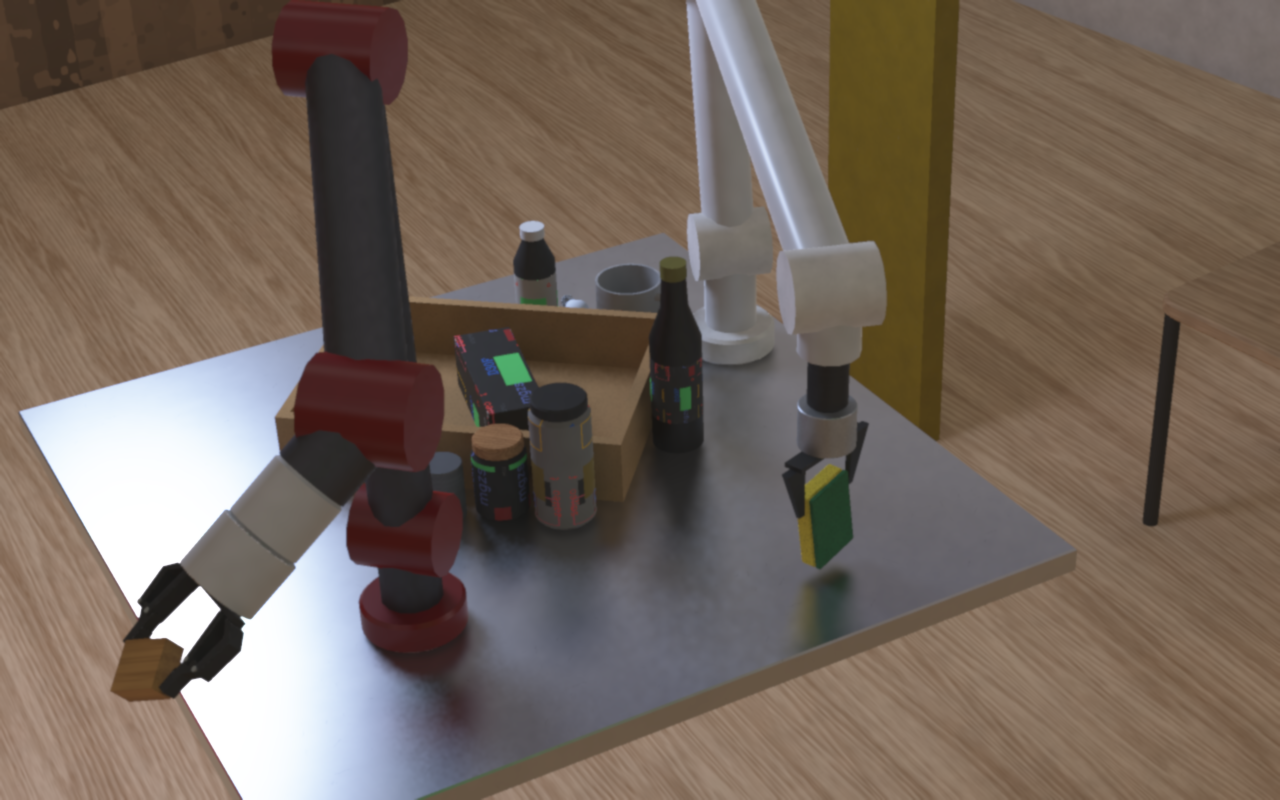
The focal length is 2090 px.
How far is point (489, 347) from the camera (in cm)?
248.5
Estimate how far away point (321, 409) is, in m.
1.58
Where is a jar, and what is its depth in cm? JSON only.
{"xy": [500, 472], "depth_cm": 225.3}
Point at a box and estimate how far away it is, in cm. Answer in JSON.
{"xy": [494, 378], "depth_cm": 242.2}
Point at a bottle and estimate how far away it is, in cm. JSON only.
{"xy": [534, 268], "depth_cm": 257.7}
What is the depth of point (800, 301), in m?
1.99
